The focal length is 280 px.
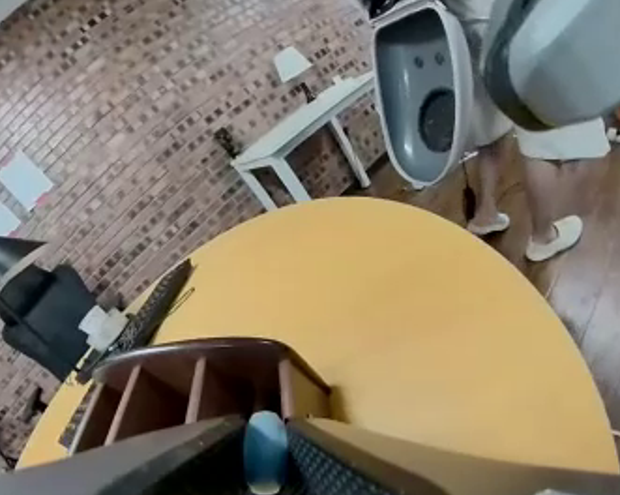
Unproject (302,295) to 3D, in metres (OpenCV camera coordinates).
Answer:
(-0.008, 0.055, 0.322)

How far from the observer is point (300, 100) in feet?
6.340

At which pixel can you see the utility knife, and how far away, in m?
(265, 450), 0.098 m

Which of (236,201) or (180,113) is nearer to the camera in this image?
(180,113)

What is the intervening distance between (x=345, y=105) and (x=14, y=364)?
2.573 metres

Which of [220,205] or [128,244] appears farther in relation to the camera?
[220,205]

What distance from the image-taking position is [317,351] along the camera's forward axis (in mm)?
246

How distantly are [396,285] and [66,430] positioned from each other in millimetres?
583

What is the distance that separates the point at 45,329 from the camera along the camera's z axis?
0.969m

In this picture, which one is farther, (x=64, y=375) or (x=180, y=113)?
(x=180, y=113)

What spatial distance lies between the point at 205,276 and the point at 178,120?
56.18 inches

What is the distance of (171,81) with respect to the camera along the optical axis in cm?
147.6

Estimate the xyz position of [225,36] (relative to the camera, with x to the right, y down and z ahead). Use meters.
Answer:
(-0.488, -1.382, 1.587)

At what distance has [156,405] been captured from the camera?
0.163 meters

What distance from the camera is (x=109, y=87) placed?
1.296 metres

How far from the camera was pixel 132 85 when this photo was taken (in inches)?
53.65

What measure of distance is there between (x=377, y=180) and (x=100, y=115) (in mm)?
1966

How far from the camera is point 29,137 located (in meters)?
1.098
